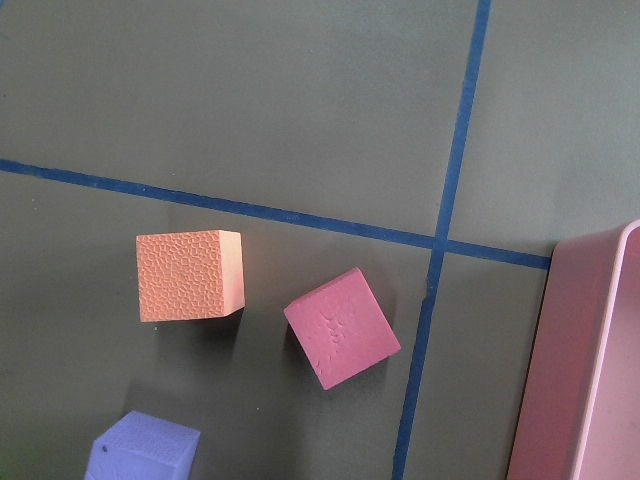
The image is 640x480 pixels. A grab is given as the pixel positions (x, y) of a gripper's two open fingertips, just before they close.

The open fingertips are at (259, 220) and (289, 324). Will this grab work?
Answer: No

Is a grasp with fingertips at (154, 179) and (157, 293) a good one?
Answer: No

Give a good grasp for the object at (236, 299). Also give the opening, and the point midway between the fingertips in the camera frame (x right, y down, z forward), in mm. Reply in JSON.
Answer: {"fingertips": [[189, 216], [199, 330]], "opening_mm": 86, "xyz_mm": [-95, 26, 348]}

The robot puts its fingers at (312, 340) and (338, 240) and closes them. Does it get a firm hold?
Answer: No

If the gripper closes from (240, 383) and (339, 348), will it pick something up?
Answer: No

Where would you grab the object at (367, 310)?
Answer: [[294, 347], [390, 296]]

